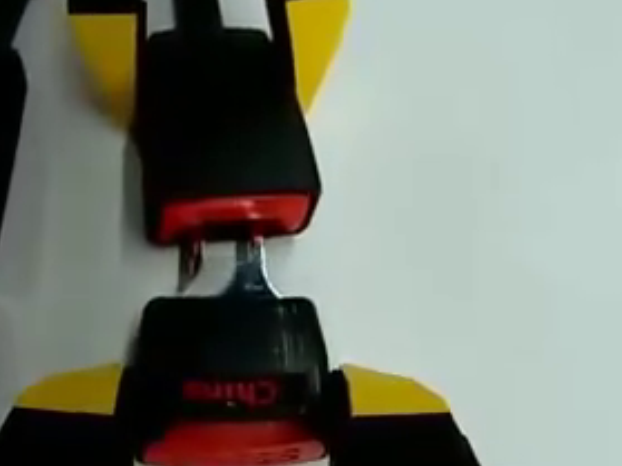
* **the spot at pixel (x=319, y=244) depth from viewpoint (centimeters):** 16.2
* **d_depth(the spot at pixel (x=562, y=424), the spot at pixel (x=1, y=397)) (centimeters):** 4.3
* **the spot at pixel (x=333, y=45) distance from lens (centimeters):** 14.6
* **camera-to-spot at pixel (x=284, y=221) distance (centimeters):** 14.4
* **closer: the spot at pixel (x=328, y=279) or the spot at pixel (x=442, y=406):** spot at pixel (x=442, y=406)
